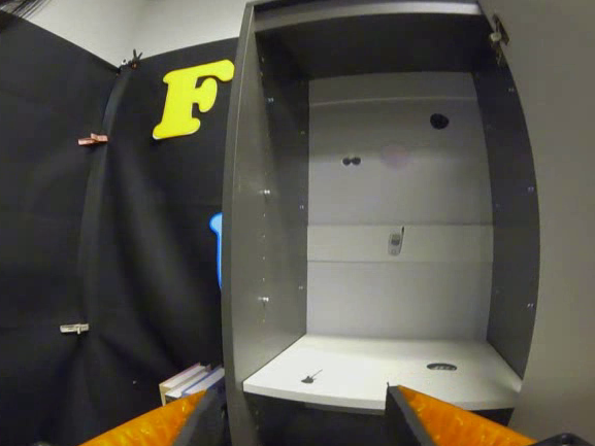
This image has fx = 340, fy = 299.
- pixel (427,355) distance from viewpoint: 0.452 metres.
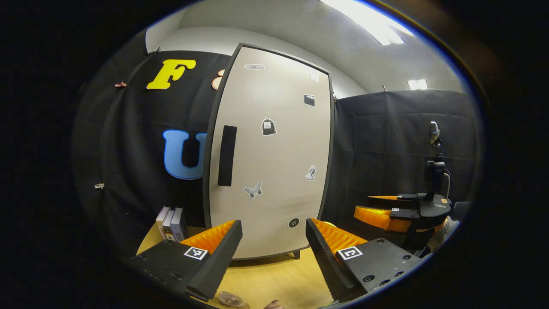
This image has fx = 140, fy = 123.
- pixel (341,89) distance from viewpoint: 1.771 metres.
